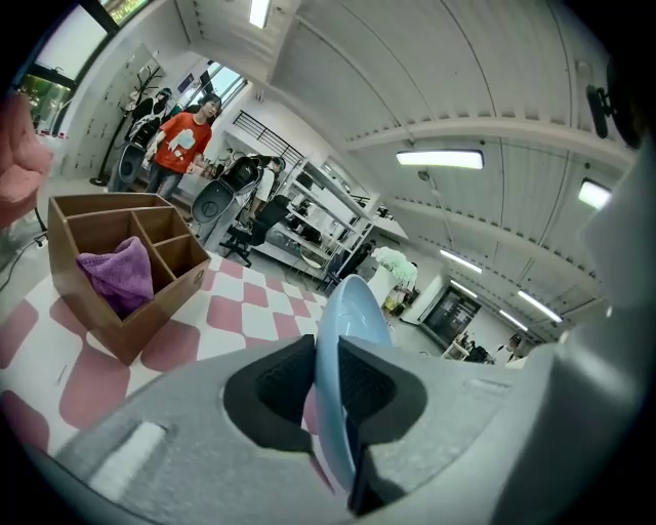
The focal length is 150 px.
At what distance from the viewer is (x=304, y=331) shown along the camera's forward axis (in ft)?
1.161

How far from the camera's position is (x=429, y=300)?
4522 mm

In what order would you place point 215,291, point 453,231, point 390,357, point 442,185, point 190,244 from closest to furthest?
point 390,357, point 190,244, point 215,291, point 442,185, point 453,231

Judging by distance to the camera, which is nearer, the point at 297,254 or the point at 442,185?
the point at 442,185

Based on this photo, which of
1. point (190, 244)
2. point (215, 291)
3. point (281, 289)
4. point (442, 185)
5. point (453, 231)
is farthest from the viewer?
point (453, 231)

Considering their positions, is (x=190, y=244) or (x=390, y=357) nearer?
(x=390, y=357)

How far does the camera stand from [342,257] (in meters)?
3.515

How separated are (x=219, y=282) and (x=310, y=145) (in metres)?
5.521

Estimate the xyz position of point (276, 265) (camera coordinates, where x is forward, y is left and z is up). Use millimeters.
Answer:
(2882, 926, -96)

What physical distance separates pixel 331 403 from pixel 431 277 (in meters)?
5.601

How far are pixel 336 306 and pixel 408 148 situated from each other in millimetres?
2725

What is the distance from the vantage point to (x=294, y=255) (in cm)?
304.0

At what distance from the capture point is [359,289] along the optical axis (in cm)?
18.7

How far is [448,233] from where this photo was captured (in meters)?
2.998

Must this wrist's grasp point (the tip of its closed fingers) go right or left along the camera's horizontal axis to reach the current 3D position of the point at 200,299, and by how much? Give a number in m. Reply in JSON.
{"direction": "left", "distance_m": 0.233}

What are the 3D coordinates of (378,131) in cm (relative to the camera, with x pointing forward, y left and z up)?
(200.3, -87.0, 207.2)

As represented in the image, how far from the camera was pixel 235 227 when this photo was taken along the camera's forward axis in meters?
1.762

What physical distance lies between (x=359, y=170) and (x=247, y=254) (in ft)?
9.568

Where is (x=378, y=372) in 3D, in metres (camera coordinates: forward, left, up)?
(0.064, -0.027, -0.055)

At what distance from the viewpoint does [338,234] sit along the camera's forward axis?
3.822 meters

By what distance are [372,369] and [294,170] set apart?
9.071ft

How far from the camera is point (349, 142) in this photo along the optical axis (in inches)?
105.32

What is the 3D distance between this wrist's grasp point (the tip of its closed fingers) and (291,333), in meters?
0.249

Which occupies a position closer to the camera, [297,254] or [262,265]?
[262,265]

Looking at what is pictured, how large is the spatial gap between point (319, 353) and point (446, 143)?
2406 mm

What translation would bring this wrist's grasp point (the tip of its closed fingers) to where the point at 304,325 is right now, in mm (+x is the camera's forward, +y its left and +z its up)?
(268, 59, -115)

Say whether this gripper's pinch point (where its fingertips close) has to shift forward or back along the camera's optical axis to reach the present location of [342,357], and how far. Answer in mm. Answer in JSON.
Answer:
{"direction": "back", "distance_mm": 20}
